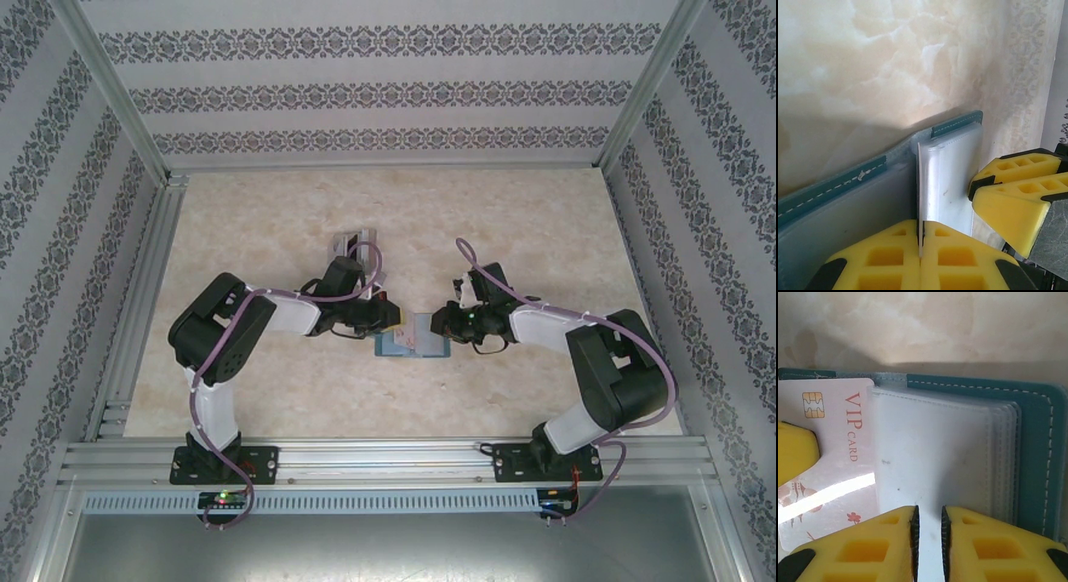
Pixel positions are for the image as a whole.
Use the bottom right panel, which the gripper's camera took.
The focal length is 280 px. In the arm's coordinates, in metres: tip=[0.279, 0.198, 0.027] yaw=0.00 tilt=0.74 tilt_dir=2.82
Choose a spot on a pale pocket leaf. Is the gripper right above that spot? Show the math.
Pale pocket leaf: at (937, 453)
Going straight down, the gripper lands at: (938, 515)
Offset right in the picture ≈ 0.000 m
Offset up in the picture ≈ 0.023 m
Picture right, in the arm's axes = (cos(yaw), sin(yaw)) = (cos(0.00), sin(0.00)) = (1.000, 0.000)
Picture up, in the arm's axes = (-sin(yaw), cos(yaw)) = (0.000, 1.000)
Move = offset right * picture right + offset up * picture up = 0.000 * (1.000, 0.000) + 0.023 * (0.000, 1.000) = (0.000, 0.023) m
Goal = tip + move = (0.279, 0.198) + (0.000, 0.023) = (0.279, 0.221) m
Length of the move = sqrt(0.000^2 + 0.023^2) = 0.023 m
Lined up (within 0.02 m)? 0.023 >= 0.02, so no
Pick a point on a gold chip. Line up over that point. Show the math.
Gold chip: at (814, 405)
Going straight down, the gripper lands at: (938, 515)
Offset right in the picture ≈ -0.060 m
Offset up in the picture ≈ 0.032 m
Picture right, in the arm's axes = (cos(yaw), sin(yaw)) = (cos(0.00), sin(0.00)) = (1.000, 0.000)
Picture up, in the arm's axes = (-sin(yaw), cos(yaw)) = (0.000, 1.000)
Move = offset right * picture right + offset up * picture up = -0.060 * (1.000, 0.000) + 0.032 * (0.000, 1.000) = (-0.060, 0.032) m
Goal = tip + move = (0.279, 0.198) + (-0.060, 0.032) = (0.219, 0.230) m
Length of the move = sqrt((-0.060)^2 + 0.032^2) = 0.068 m
Already lined up (within 0.02 m)? 0.068 >= 0.02, so no
